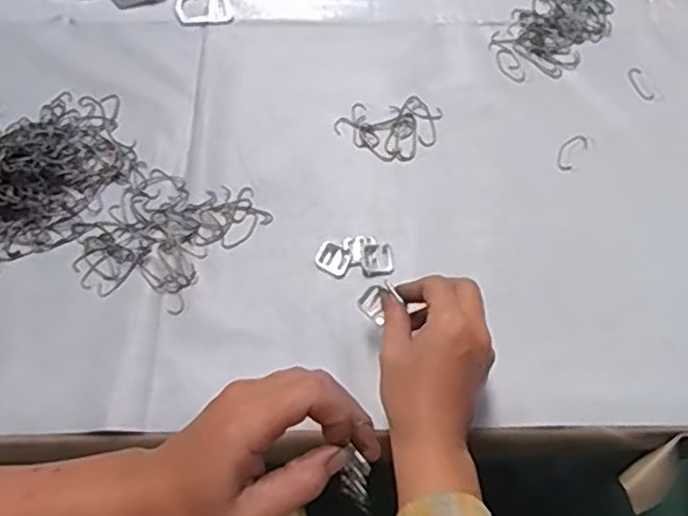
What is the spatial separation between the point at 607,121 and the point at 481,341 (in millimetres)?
272

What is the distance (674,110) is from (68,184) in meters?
0.512

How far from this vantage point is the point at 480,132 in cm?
59.0

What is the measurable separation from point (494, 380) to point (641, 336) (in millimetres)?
118

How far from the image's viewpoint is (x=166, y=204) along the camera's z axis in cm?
57.2

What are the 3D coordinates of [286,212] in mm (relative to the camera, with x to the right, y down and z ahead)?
(-46, -37, 566)

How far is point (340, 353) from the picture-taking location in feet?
1.682

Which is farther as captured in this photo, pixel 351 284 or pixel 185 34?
pixel 185 34

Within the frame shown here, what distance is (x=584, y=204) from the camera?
21.90 inches

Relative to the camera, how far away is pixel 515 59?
0.618m

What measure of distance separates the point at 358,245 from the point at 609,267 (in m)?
0.197

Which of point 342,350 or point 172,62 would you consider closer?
point 342,350

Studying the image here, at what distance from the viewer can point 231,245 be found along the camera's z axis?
1.826 ft

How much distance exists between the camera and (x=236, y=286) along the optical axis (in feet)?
1.773

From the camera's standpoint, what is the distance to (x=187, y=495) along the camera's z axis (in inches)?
13.20

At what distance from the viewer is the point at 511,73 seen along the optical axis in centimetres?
61.4

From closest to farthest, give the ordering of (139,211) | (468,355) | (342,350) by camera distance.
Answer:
(468,355), (342,350), (139,211)

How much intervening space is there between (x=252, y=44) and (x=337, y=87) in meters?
0.096

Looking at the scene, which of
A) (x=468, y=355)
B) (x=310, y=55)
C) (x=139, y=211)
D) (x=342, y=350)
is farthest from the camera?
(x=310, y=55)

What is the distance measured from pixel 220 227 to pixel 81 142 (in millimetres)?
146

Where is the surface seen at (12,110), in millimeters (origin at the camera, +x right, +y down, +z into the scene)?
(-281, -125, 607)

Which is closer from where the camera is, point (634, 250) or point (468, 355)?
point (468, 355)

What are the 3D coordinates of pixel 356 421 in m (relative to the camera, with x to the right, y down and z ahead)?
(0.006, 0.080, 0.343)
